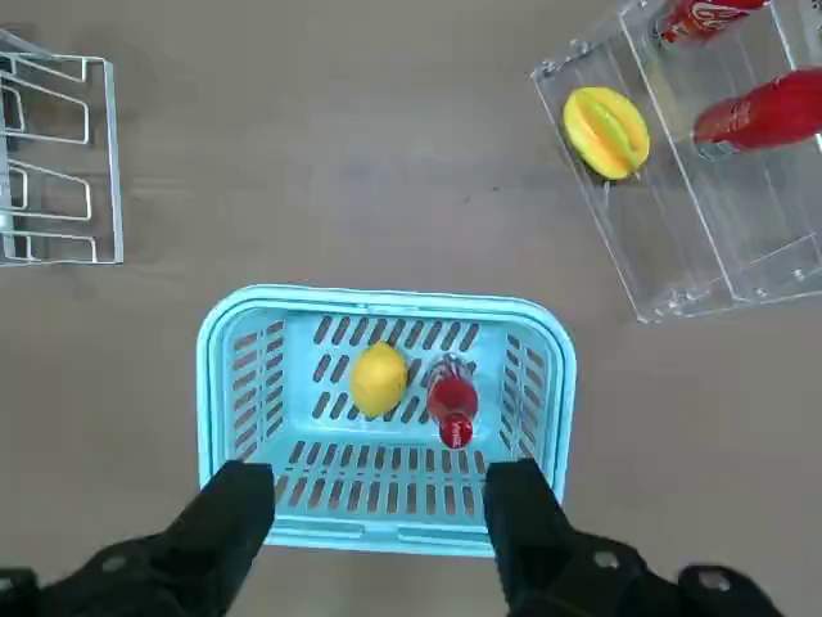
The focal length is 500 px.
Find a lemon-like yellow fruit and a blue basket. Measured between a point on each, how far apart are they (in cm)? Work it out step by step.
Lemon-like yellow fruit: pixel (378, 375), depth ≈ 54.7 cm
Blue basket: pixel (364, 485), depth ≈ 51.8 cm
Difference across the image ≈ 11.1 cm
Depth difference = 54.7 - 51.8 = 2.9 cm
Distance = √(difference across the image² + depth difference²) = √(11.1² + 2.9²) = 11.5 cm
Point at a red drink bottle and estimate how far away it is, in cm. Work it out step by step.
Location: (780, 112)
Edge pixels: (754, 90), (768, 146)
Span in the image = √((768 - 754)² + (146 - 90)²) = 58 px
True span ≈ 4.6 cm
Depth = focal length × true span / span in the image = 500 × 4.6 / 58 = 39.7 cm
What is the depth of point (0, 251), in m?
0.58
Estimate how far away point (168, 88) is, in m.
0.56
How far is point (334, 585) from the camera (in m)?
0.66
